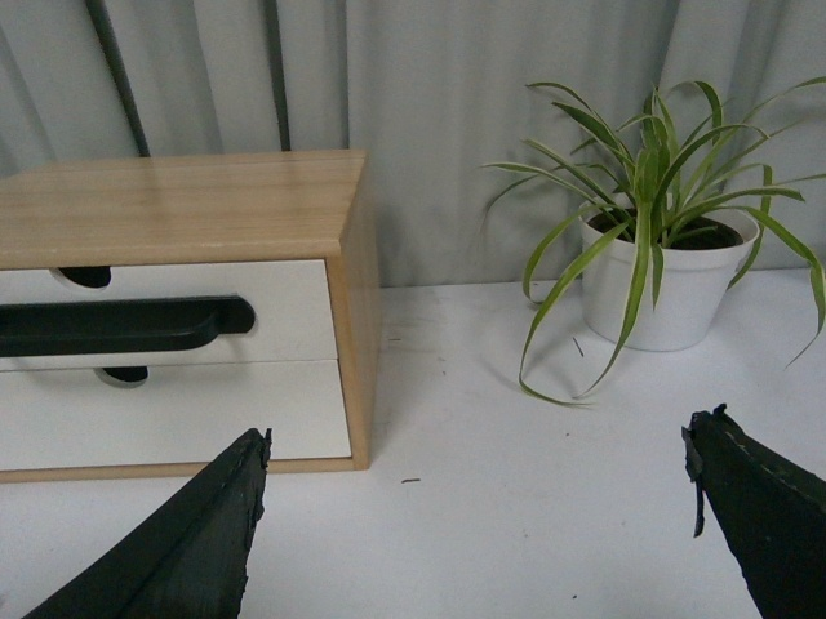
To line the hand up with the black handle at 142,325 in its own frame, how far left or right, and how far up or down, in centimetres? left by 18.2 centimeters / down by 10.0 centimeters
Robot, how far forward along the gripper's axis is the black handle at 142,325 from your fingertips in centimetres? 20.4 centimeters
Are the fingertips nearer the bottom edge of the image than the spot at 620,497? no
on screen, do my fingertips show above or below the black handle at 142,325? below
